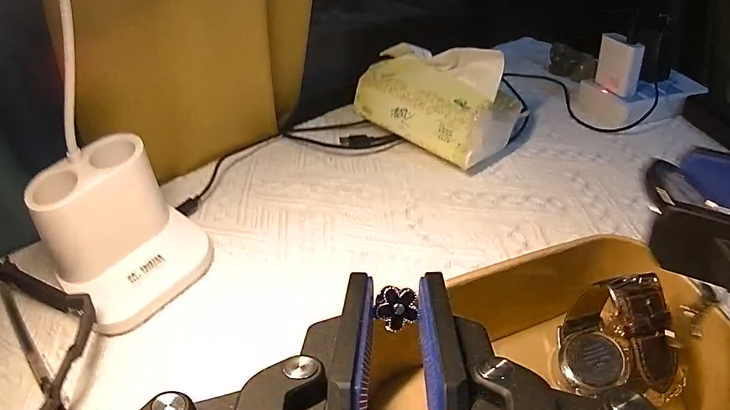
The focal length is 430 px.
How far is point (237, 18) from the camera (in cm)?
29.4
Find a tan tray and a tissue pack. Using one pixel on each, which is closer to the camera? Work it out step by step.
Tan tray: pixel (522, 299), depth ≈ 19.5 cm
Tissue pack: pixel (428, 100), depth ≈ 32.8 cm
Compare the depths: 19.5 < 32.8
Closer to the camera: tan tray
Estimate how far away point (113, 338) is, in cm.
19.6
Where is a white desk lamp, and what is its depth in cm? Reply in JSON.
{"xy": [140, 239], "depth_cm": 24.3}
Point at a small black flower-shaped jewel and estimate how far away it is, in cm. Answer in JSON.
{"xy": [397, 306], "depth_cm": 12.1}
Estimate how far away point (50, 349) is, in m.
0.177
